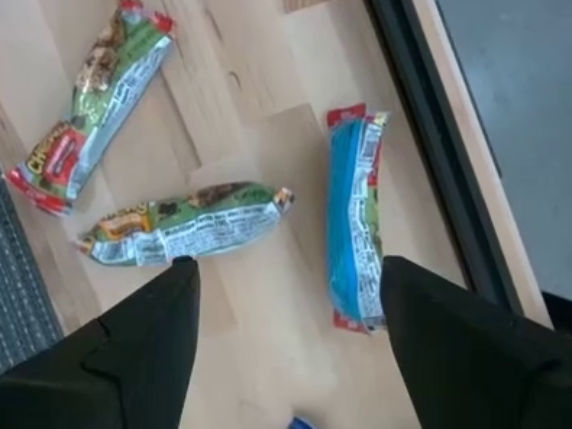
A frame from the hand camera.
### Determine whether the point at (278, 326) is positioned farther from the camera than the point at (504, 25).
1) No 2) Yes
1)

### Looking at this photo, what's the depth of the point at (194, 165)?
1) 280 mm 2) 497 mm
1)

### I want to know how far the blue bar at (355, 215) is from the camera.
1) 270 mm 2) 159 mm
1)

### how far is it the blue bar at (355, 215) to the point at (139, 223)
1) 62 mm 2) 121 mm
2)

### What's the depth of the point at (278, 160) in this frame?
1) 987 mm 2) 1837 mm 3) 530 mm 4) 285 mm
4)

